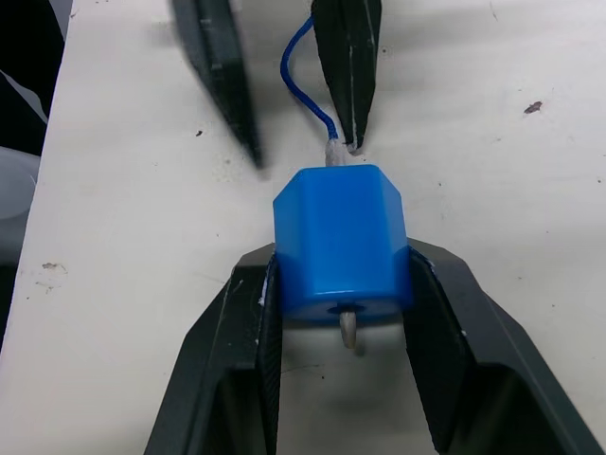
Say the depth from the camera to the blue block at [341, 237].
7.8 cm

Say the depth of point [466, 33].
14.0 cm

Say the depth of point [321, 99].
12.7 cm

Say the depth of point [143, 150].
12.3 cm

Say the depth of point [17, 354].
9.6 cm

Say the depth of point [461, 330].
6.1 cm

